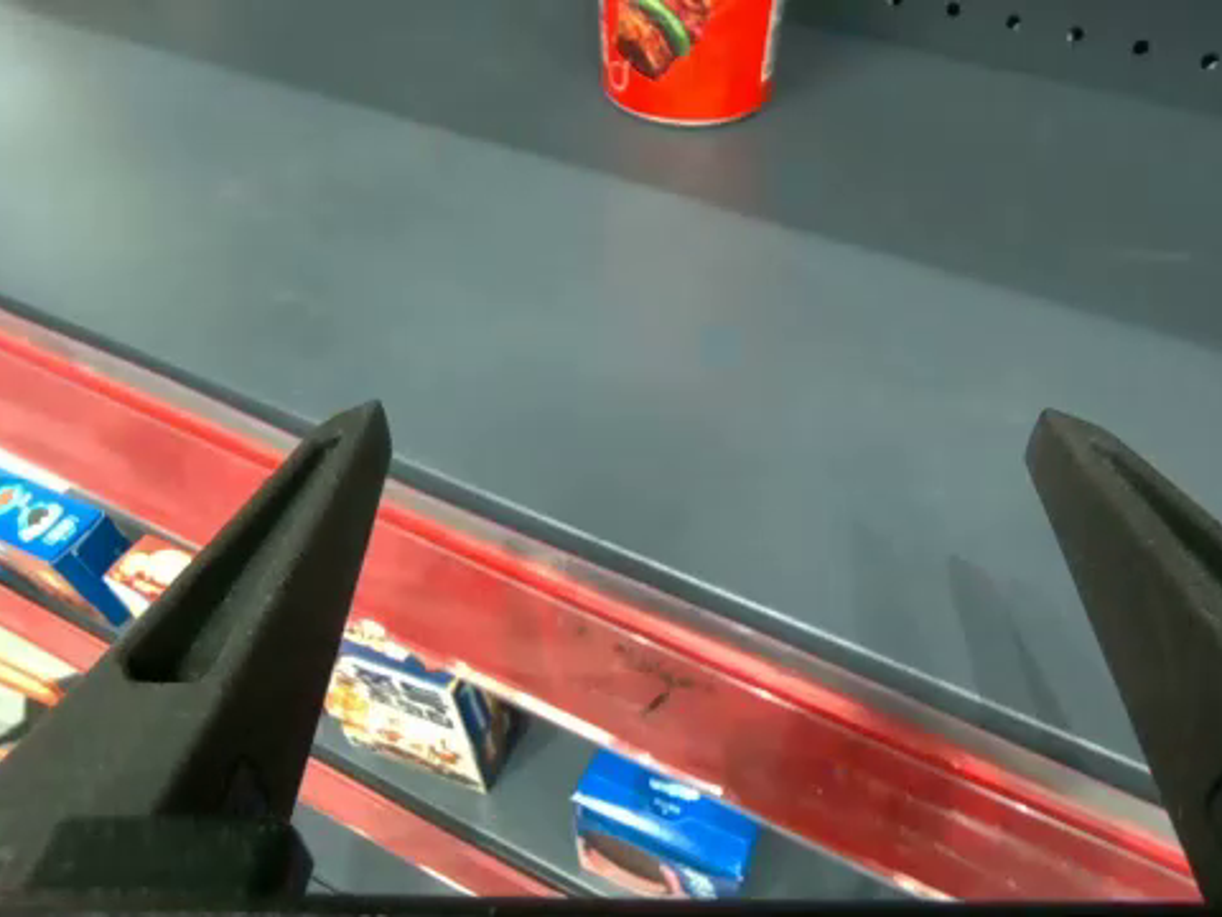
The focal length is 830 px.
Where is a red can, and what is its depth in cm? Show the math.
Location: (686, 47)
Opposite edges: (604, 62), (772, 62)
Size in the image = 772 - 604 = 168 px
True size ~ 6.0 cm
Depth = focal length * true size / size in the image = 830 * 6.0 / 168 = 29.6 cm
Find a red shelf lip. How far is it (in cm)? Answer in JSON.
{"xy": [968, 818], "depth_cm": 16.2}
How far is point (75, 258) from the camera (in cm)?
23.8
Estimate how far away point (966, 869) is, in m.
0.169
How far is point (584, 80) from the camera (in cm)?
31.6
